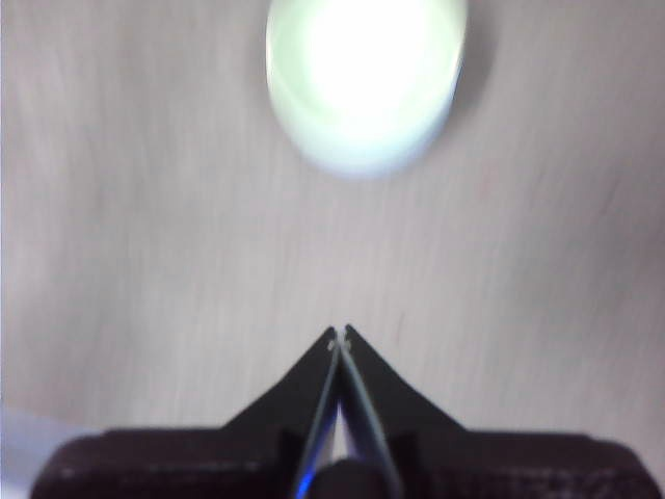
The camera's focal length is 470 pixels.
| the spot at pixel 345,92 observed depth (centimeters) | 38.4 |
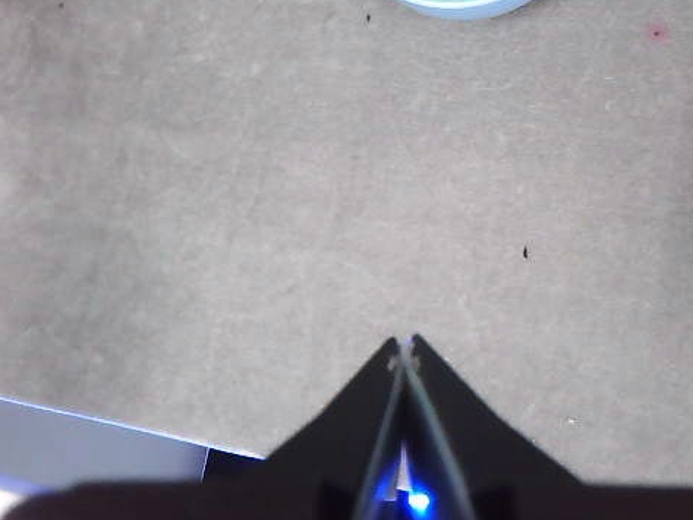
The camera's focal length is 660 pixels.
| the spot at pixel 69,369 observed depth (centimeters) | 42.0 |
